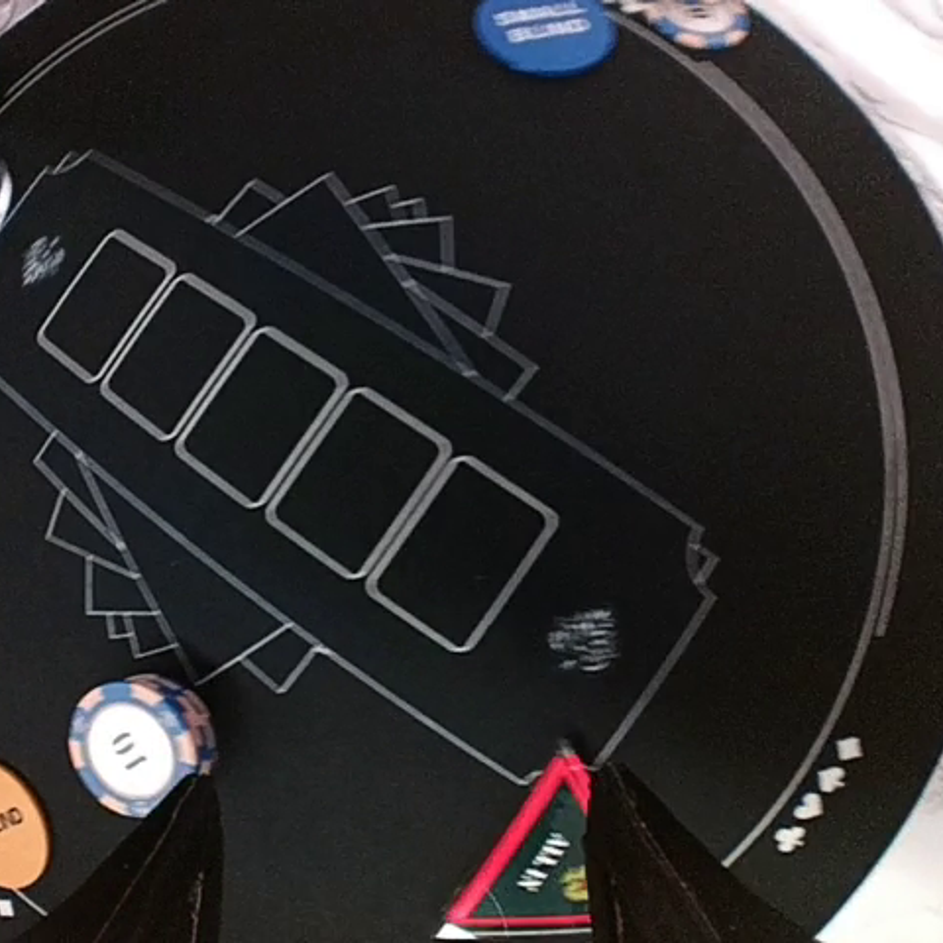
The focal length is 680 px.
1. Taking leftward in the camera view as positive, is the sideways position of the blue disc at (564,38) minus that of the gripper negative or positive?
negative
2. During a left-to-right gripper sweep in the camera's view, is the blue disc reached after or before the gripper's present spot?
after
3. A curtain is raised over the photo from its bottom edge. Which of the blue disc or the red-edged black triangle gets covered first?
the red-edged black triangle
